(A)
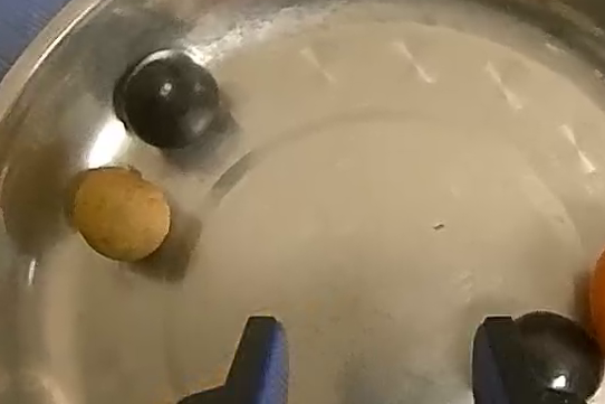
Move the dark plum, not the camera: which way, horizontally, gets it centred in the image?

right

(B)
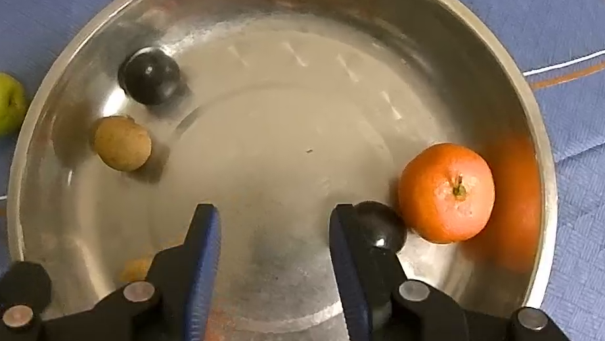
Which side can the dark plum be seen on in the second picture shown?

left

